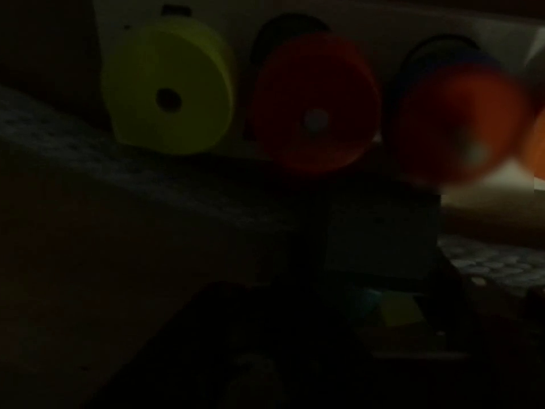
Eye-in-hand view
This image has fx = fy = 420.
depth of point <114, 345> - 236 millimetres
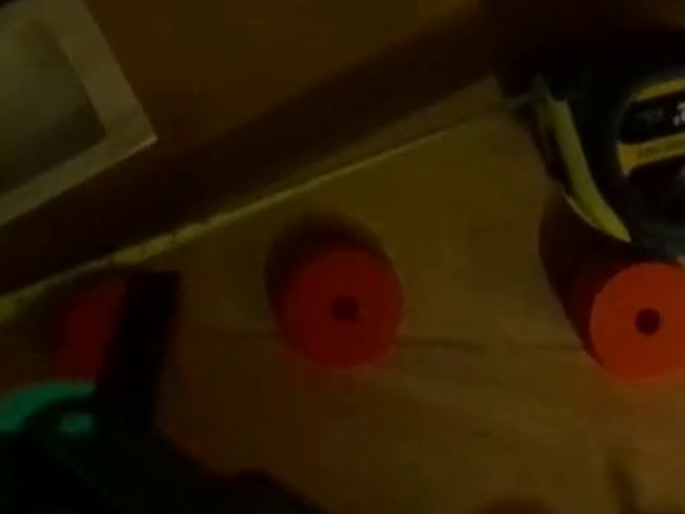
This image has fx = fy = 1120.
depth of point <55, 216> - 333 millimetres
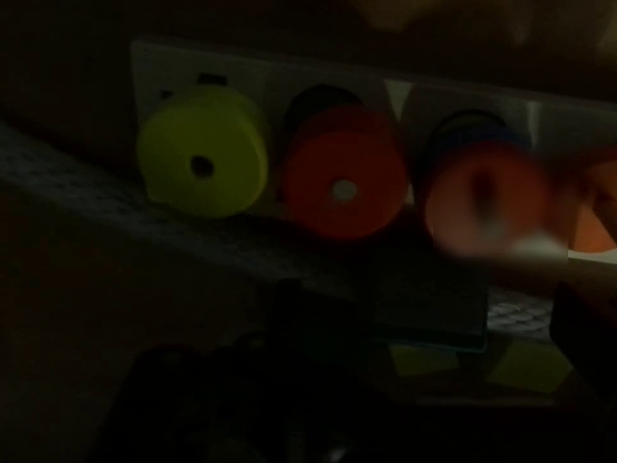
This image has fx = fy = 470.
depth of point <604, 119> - 133 millimetres
